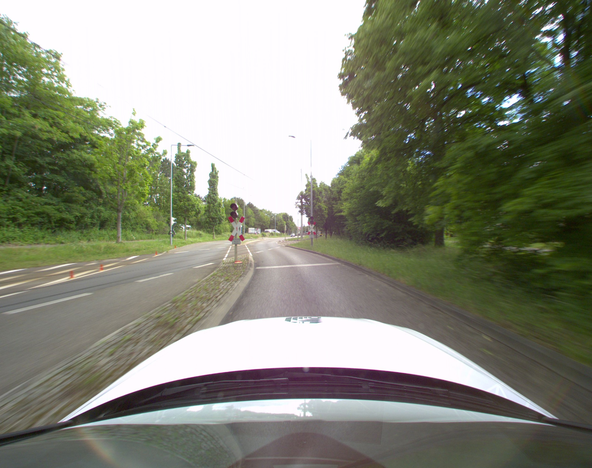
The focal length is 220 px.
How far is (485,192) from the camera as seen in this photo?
13.7 feet

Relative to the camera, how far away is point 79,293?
5.96 meters

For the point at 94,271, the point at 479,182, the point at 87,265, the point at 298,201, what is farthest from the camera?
the point at 298,201

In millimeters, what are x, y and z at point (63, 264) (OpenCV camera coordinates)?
(-11741, 1567, 10972)

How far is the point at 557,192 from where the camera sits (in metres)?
2.88

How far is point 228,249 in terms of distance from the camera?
2114 cm

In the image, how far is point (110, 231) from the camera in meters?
21.7

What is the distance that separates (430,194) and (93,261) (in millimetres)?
16274

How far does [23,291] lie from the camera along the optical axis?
246 inches

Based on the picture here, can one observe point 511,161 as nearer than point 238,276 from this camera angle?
Yes

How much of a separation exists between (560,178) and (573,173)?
0.15 metres

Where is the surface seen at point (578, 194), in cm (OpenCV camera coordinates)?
(342, -46, 272)

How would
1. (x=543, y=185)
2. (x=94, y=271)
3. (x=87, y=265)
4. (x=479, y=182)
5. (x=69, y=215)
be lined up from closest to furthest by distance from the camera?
(x=543, y=185), (x=479, y=182), (x=94, y=271), (x=87, y=265), (x=69, y=215)

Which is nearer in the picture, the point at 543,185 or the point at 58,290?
the point at 543,185

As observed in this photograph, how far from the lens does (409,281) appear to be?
18.7 feet

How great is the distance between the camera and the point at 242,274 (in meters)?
7.90

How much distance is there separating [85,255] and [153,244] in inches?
246

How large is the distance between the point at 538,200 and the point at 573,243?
1083mm

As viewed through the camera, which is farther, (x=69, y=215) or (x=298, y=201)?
(x=298, y=201)

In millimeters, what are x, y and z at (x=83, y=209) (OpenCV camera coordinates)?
(-18586, -1957, 18957)

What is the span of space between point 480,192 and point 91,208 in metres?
27.7

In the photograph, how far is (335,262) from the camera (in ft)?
36.1

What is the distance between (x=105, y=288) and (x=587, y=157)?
35.7ft
